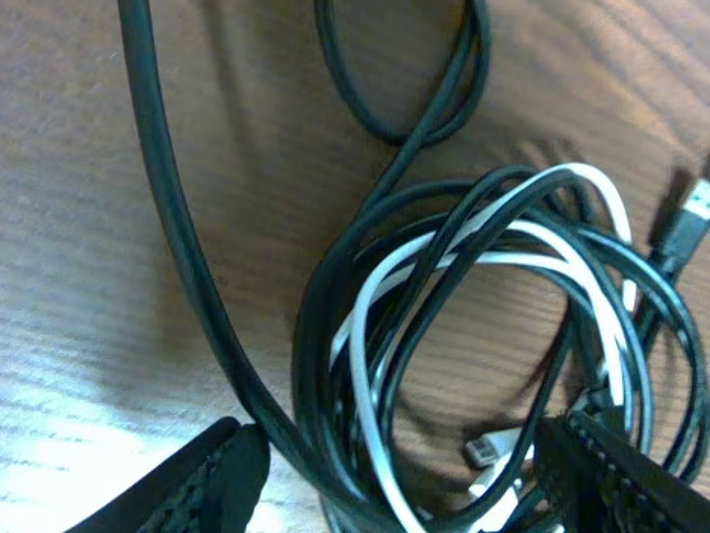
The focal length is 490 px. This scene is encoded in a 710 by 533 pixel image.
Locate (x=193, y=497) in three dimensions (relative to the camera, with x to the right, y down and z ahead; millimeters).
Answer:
(-23, 33, 73)

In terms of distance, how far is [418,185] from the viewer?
0.449ft

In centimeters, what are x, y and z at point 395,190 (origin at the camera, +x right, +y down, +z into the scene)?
(1.2, -2.2, 14.3)

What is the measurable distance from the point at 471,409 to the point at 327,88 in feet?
0.348

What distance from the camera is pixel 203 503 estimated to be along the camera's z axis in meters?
0.076

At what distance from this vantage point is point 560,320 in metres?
0.163

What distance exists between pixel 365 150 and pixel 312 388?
0.218 ft

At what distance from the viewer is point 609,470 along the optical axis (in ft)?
0.220

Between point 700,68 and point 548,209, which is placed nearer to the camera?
point 548,209

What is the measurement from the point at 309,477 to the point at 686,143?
0.590ft

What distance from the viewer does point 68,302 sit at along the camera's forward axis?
4.73 inches

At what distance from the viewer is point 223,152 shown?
0.128m

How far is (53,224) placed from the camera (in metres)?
0.118

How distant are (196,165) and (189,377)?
0.176ft

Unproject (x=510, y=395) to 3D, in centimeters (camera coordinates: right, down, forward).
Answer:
(5.2, 4.3, 15.9)

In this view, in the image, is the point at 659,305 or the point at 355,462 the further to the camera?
the point at 659,305

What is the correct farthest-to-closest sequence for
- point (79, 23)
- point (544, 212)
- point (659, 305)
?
point (659, 305), point (544, 212), point (79, 23)

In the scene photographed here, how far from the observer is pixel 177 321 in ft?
0.418

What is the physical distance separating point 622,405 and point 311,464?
106 millimetres

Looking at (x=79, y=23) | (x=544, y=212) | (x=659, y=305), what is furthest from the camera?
(x=659, y=305)

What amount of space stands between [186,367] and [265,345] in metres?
0.020

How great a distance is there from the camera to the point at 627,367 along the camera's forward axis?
154 millimetres

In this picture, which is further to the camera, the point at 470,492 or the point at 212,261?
the point at 470,492
